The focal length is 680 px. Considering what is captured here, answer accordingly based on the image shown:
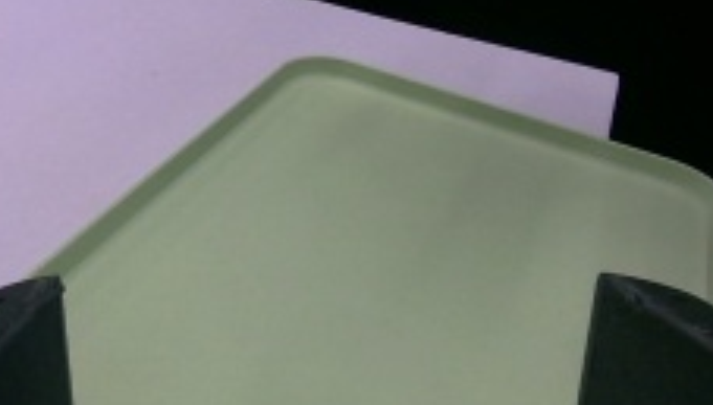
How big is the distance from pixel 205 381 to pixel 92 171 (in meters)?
0.156

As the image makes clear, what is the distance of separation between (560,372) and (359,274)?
96 millimetres

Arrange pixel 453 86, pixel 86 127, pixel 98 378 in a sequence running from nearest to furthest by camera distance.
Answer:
pixel 98 378, pixel 86 127, pixel 453 86

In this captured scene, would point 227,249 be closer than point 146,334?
No

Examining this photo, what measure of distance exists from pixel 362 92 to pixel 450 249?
15.8 cm

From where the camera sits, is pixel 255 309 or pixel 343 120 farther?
pixel 343 120

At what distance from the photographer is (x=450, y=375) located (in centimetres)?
27.8

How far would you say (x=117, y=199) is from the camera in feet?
1.110

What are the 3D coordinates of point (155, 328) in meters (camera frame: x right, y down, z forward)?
(-0.083, 0.051, 0.270)

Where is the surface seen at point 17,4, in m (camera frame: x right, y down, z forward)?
(-0.257, -0.151, 0.504)

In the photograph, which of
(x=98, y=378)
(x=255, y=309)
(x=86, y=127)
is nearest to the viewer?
(x=98, y=378)

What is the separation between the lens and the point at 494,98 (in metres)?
0.496

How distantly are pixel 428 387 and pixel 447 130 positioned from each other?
210 millimetres

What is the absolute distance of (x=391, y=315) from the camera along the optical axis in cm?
30.1

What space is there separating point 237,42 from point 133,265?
25.9 centimetres

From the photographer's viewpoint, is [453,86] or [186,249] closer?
[186,249]

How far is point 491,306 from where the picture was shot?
31.7cm

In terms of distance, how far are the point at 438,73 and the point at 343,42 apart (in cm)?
7.9

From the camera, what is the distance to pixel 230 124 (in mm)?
403

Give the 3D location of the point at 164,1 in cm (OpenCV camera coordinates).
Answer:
(-15.5, -16.2, 55.1)

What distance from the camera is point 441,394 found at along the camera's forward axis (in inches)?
10.61

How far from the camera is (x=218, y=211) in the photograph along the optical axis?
340 mm

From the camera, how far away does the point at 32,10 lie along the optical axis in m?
0.498
